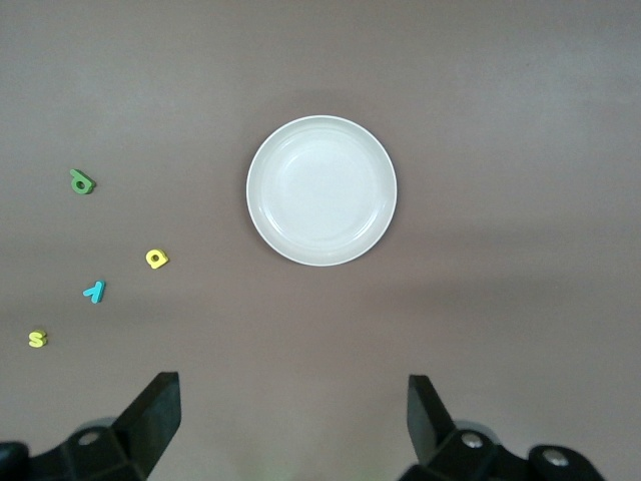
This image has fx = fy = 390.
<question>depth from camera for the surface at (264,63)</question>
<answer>49.8 cm.</answer>
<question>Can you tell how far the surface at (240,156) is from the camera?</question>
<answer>52.4 cm.</answer>
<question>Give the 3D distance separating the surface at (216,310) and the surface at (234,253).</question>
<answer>9.3 cm.</answer>
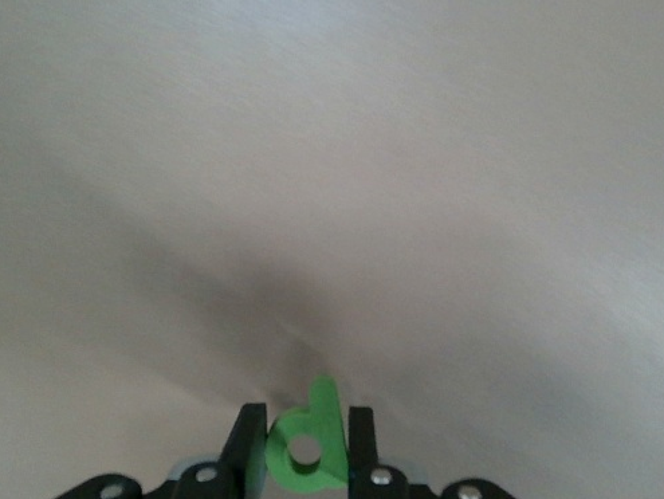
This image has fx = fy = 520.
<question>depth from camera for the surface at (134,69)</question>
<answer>16.6 cm.</answer>
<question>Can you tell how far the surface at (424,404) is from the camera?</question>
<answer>18.1 cm.</answer>
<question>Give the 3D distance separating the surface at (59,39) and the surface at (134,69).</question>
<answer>2.5 cm.</answer>
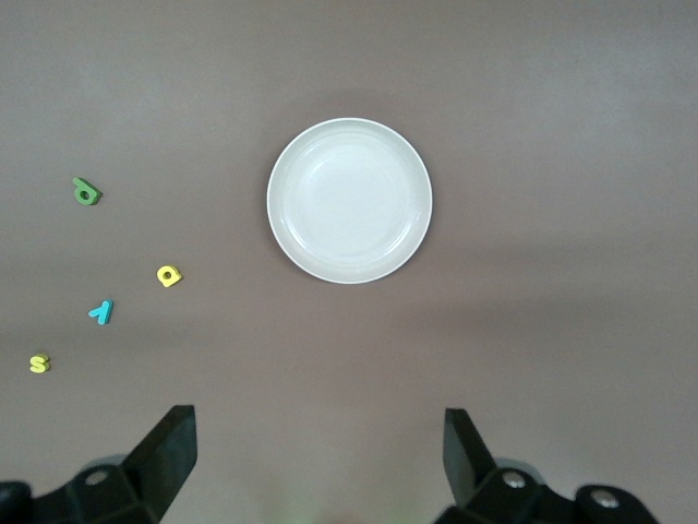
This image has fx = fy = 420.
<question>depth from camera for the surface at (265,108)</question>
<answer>50.4 cm.</answer>
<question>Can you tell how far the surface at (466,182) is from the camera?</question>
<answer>52.8 cm.</answer>
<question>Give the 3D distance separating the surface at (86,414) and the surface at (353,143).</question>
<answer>53.3 cm.</answer>
